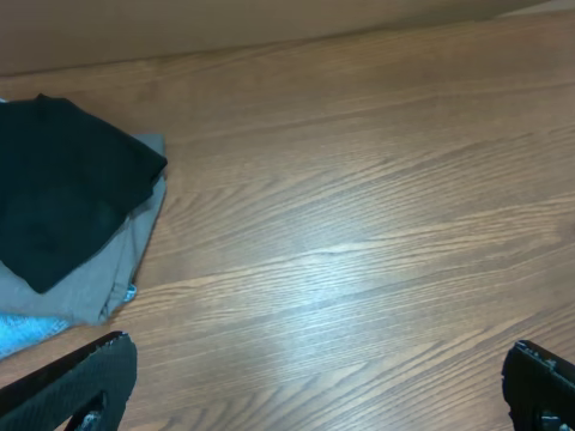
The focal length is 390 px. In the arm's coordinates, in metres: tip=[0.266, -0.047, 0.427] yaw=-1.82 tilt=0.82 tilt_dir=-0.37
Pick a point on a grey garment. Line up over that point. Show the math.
Grey garment: pixel (117, 269)
Spot straight below the gripper: (275, 360)
Offset right in the image ≈ -0.193 m
Offset up in the image ≈ 0.097 m
Image right, in the arm's axes = (cos(yaw), sin(yaw)) = (cos(-1.82), sin(-1.82)) = (-0.247, -0.969)
Image up, in the arm's axes = (-sin(yaw), cos(yaw)) = (0.969, -0.247)
Move = offset right × image right + offset up × image up = -0.193 × (-0.247, -0.969) + 0.097 × (0.969, -0.247) = (0.142, 0.163) m
New position = tip + move = (0.266, -0.047) + (0.142, 0.163) = (0.408, 0.116) m
Distance to move = √(0.142² + 0.163²) = 0.216 m
Lined up already (within 0.02 m)? 0.216 ≥ 0.02, so no
